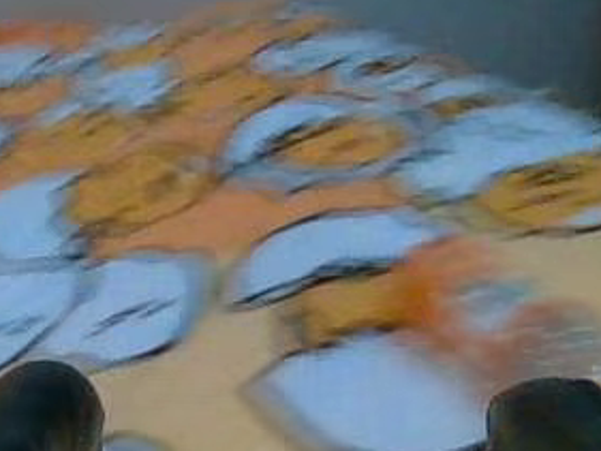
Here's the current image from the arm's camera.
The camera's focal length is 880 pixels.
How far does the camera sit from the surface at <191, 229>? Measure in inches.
22.4 in
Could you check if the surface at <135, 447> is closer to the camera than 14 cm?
no
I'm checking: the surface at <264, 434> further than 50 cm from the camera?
no
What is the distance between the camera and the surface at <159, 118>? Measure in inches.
31.7 in
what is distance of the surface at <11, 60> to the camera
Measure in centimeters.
105.9 cm
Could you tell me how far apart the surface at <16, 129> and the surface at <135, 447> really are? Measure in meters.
0.535 m
